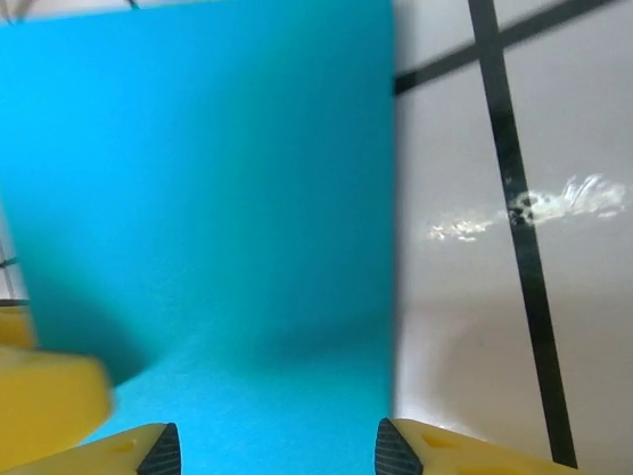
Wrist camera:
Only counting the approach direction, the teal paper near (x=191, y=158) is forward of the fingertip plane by 3 cm.
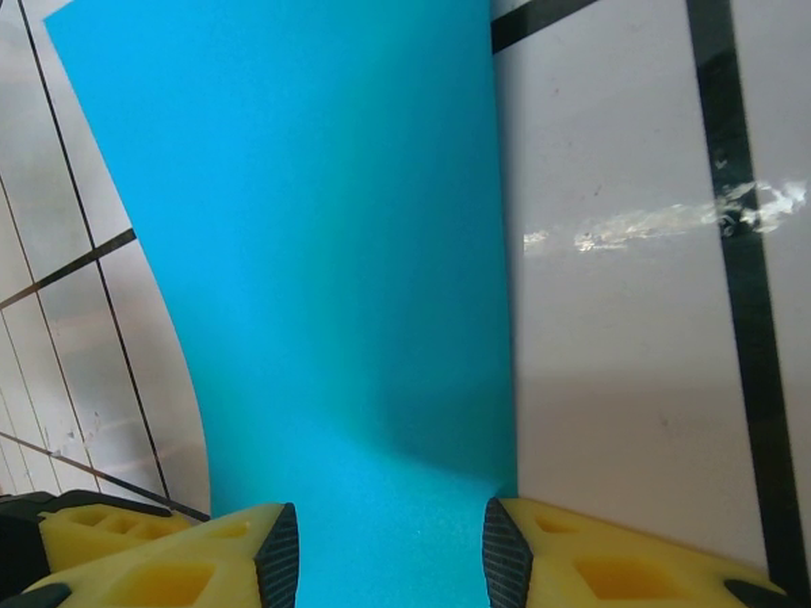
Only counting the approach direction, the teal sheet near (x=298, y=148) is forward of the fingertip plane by 4 cm.
